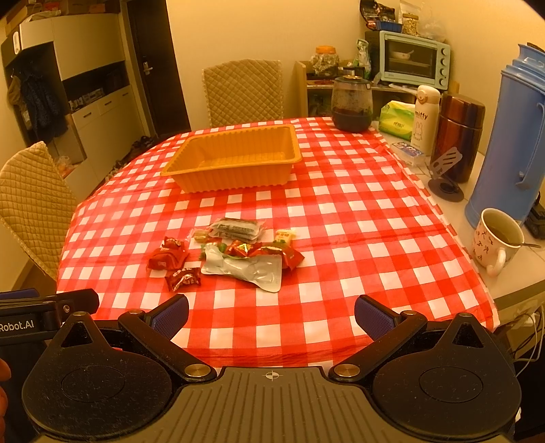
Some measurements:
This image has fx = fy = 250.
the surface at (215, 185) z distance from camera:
49.1 cm
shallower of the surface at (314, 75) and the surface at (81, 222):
the surface at (81, 222)
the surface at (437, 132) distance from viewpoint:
46.7 cm
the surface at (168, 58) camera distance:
239.9 cm
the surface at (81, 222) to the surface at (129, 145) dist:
269.9 cm
